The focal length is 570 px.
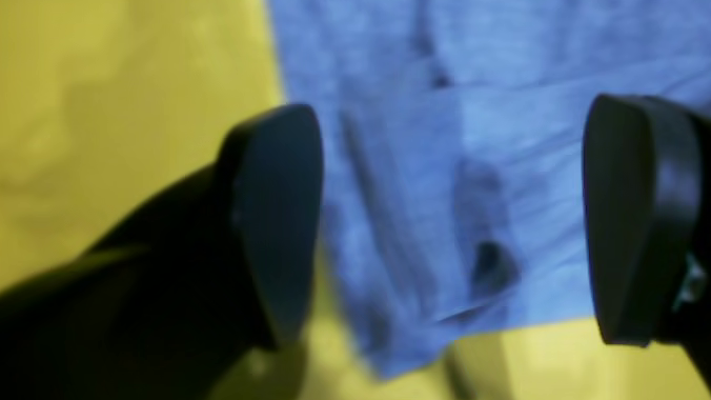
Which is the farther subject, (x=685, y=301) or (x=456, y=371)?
(x=456, y=371)

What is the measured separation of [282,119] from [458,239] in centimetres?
12.7

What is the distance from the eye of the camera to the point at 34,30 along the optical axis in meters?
0.24

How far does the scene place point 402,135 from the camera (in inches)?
8.76

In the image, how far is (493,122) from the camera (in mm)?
222

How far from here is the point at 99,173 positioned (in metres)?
0.23

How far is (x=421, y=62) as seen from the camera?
229 millimetres

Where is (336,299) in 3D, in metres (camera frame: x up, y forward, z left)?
(-0.036, 0.215, 0.006)

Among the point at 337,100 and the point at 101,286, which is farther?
the point at 337,100

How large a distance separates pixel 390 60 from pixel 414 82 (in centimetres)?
1.4

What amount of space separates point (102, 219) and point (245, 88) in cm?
6.9

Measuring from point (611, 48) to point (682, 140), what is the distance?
0.18m

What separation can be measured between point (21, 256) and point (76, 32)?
0.09 metres

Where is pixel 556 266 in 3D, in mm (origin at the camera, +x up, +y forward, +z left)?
(-26, 209, -77)

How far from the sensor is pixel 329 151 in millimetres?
225

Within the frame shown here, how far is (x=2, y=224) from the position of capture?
0.747ft

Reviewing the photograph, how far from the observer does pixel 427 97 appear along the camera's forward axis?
22.5cm

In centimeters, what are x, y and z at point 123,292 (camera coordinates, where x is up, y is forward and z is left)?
(-1.0, 7.2, 2.6)

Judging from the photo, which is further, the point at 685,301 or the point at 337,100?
the point at 337,100

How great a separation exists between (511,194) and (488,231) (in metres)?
0.02

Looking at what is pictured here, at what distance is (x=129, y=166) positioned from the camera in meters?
0.23
